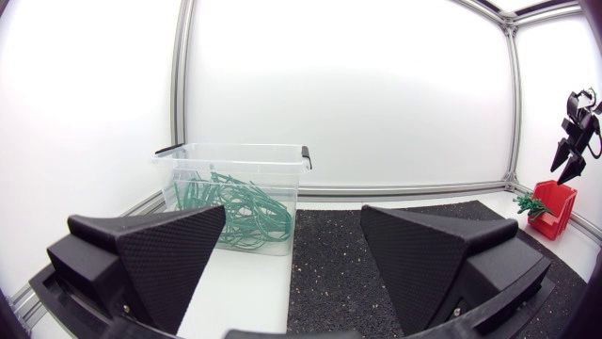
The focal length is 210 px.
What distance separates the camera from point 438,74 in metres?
0.56

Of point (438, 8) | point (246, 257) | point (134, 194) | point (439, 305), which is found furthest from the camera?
point (438, 8)

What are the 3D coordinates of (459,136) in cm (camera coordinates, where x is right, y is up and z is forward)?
(60.0, 6.3, 59.2)

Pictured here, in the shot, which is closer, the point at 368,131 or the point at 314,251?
the point at 314,251

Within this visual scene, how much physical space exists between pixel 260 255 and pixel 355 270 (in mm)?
166

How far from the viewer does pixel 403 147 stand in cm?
61.2

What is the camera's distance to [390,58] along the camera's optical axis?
56.3 cm

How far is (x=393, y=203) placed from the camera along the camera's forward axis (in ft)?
1.86

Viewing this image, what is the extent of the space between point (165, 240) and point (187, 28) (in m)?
0.71

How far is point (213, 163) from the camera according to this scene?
301mm

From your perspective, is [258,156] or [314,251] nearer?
[314,251]

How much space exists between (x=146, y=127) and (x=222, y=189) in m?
0.33

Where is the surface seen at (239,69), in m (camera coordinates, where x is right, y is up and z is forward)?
(-0.159, 0.253, 0.593)

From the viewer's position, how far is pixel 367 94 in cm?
58.9

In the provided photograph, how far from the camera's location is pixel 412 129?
1.970ft

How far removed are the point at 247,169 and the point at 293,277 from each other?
0.572 ft

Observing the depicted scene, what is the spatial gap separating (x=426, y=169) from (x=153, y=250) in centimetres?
75.8

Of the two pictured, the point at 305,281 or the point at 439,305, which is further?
the point at 305,281

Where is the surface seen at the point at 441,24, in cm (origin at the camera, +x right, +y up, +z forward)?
(53.4, 46.0, 51.8)

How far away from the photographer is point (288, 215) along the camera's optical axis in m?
0.33

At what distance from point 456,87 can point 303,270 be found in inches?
29.41

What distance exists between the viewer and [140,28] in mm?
366

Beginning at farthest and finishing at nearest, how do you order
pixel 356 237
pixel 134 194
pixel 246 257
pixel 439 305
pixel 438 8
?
1. pixel 438 8
2. pixel 134 194
3. pixel 356 237
4. pixel 246 257
5. pixel 439 305
